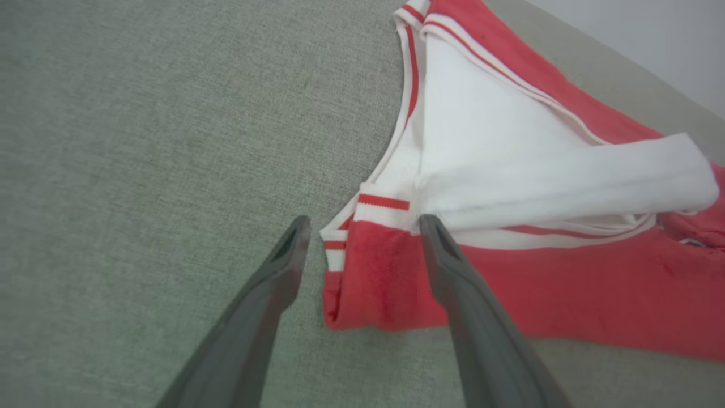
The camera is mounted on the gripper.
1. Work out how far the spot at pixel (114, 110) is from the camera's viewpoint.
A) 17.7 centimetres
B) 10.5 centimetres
B) 10.5 centimetres
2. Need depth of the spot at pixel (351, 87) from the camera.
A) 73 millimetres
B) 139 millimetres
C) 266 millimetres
B) 139 millimetres
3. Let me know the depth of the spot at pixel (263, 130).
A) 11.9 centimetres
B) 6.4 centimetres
A) 11.9 centimetres
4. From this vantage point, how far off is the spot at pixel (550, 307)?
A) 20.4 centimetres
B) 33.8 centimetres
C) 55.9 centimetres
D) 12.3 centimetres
D) 12.3 centimetres
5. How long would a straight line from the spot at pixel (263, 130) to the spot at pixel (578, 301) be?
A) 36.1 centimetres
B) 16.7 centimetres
B) 16.7 centimetres
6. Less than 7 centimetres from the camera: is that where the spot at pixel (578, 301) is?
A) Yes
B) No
B) No
